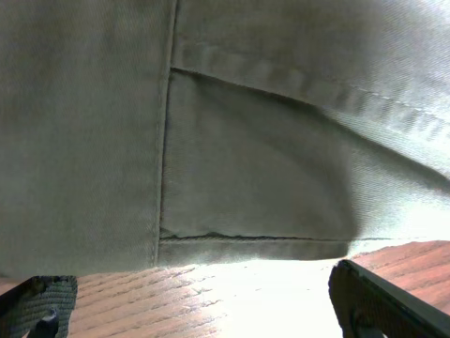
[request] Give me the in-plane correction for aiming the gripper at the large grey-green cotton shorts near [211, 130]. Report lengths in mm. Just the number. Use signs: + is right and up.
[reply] 3, 45
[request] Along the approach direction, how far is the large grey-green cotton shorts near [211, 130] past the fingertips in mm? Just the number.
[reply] 8
